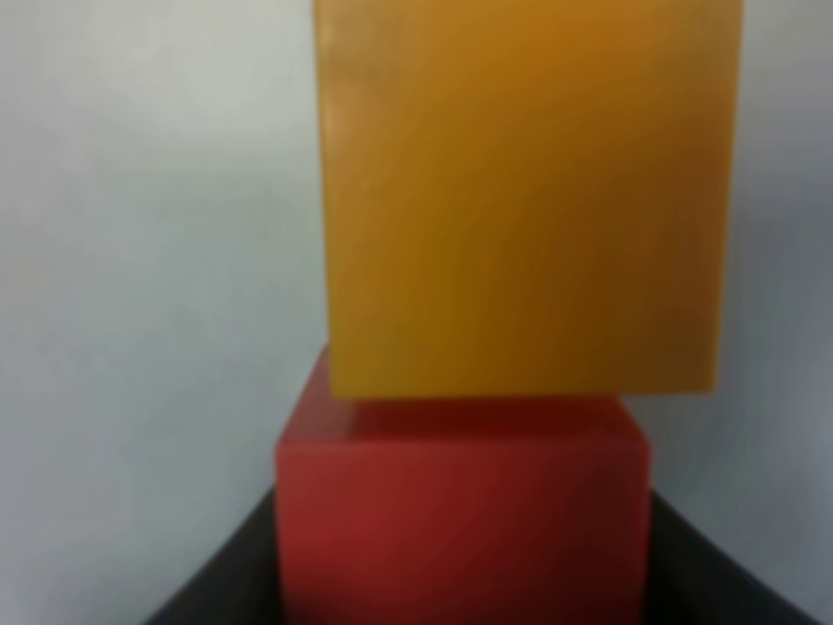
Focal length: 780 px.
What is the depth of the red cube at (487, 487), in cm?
8.8
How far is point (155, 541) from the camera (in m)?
0.136
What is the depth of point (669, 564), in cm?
9.9
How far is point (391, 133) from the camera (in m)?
0.076
